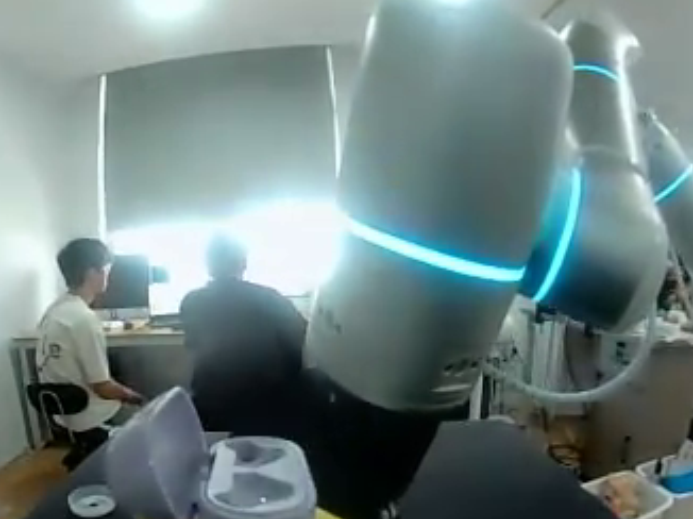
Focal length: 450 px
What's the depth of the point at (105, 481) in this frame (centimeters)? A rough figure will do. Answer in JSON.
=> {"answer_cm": 47}
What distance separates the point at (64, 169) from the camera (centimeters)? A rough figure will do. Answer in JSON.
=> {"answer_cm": 260}
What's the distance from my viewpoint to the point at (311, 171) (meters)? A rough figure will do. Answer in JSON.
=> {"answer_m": 2.79}
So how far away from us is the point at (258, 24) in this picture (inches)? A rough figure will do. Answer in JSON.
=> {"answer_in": 96}
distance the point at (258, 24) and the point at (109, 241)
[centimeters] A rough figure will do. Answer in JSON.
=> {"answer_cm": 171}
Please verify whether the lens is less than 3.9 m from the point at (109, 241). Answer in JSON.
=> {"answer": true}
